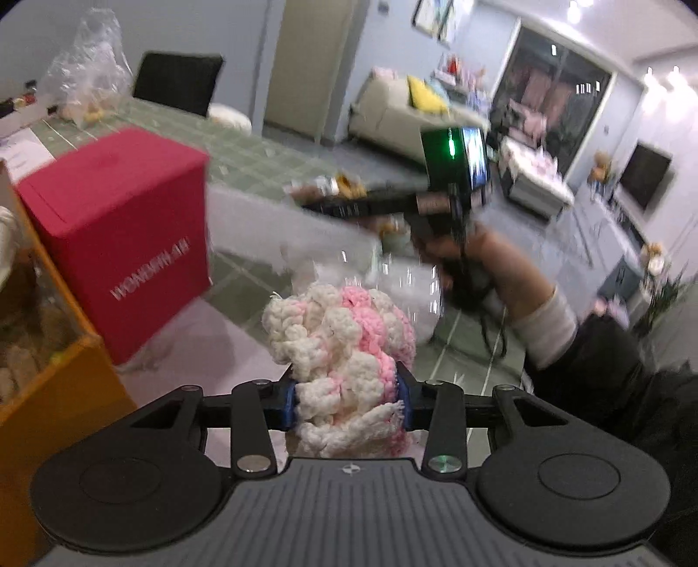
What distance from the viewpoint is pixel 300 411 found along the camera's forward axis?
0.379 feet

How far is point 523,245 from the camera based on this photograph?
2.172 metres

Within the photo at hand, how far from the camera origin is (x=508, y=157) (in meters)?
2.730

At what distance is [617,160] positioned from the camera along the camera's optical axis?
3.136 meters

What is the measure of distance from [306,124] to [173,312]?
2669mm

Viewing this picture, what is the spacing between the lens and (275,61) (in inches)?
87.22

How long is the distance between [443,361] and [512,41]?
5315mm

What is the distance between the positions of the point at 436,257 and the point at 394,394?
0.214 meters

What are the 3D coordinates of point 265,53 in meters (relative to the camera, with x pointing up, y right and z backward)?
(1.144, -0.415, -1.213)

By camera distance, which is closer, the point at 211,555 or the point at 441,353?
the point at 211,555

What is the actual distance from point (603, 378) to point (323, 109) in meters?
2.630

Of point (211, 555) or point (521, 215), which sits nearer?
point (211, 555)

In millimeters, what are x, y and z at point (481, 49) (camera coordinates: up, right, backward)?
(3619, 1924, -3572)

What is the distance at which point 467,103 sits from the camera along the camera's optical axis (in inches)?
138.73

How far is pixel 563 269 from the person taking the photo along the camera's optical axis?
2088 millimetres

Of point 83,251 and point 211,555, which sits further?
point 83,251

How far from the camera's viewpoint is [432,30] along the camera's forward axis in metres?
2.639

